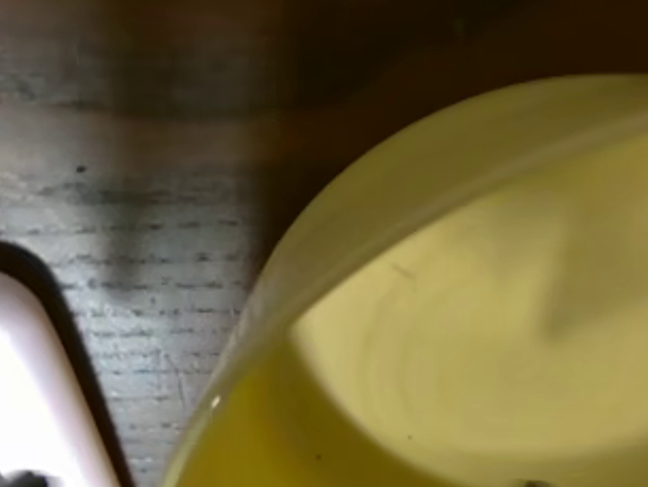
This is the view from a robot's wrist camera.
(1) Looking at this photo, what's the depth of point (69, 392)? (Unit: m)
Solution: About 0.116 meters.
(2) How far from the camera would you say point (640, 426) is? (Unit: m)
Solution: It's 0.132 meters away.
(3) Could you work out the distance between point (69, 392) and point (383, 443)? (Unit: m)
Solution: Approximately 0.057 meters.
(4) Which is farther from the spot the photo was taken from, point (30, 103) or point (168, 345)?
Solution: That would be point (168, 345).
(5) closer one? point (383, 443) / point (245, 128)
Solution: Point (245, 128), it seems.
